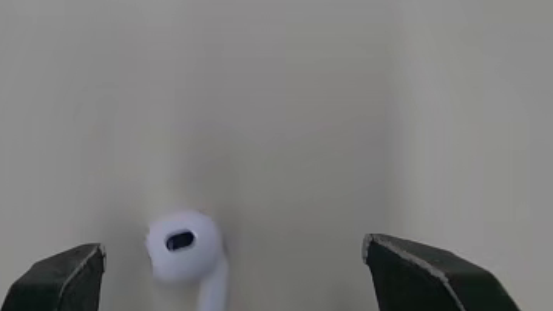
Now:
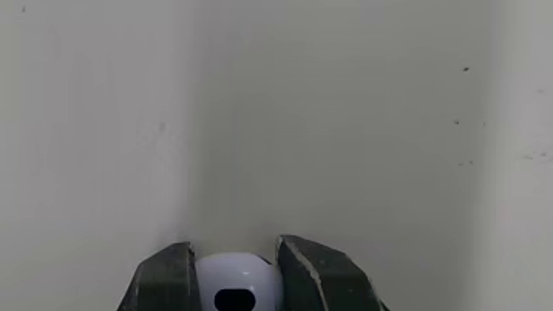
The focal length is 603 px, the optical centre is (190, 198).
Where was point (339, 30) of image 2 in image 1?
[242, 54]
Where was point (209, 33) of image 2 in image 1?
[146, 59]
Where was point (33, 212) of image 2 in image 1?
[14, 201]
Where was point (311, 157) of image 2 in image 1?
[229, 150]
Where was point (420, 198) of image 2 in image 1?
[315, 180]
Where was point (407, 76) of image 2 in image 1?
[296, 87]
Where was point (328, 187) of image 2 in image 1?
[243, 174]
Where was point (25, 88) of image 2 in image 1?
[8, 104]
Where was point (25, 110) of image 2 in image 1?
[8, 121]
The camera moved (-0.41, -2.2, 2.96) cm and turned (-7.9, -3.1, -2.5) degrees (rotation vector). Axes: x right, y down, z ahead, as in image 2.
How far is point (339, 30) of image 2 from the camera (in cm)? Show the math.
Same point in image 1: (242, 54)
Lens distortion: small
With the camera's turn undone = (242, 54) rotated by (7.9, 3.1, 2.5) degrees = (287, -35)
Parallax in y = -35 - 30 = -65 px
Pixels from centre = -35 - 198 = -233 px
Depth = (focal length * move down - pixels from centre * move ahead) / parallax = (603 * (-2.2) - (-233) * 2.96) / (-65) = (-1326.6 - (-689.68)) / (-65) = -636.92 / (-65) = 9.8 cm
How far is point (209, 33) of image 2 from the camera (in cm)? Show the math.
Same point in image 1: (146, 59)
Lens distortion: small
With the camera's turn undone = (146, 59) rotated by (7.9, 3.1, 2.5) degrees = (186, -33)
Parallax in y = -33 - 33 = -66 px
Pixels from centre = -33 - 198 = -231 px
Depth = (focal length * move down - pixels from centre * move ahead) / parallax = (603 * (-2.2) - (-231) * 2.96) / (-66) = (-1326.6 - (-683.76)) / (-66) = -642.84 / (-66) = 9.7 cm
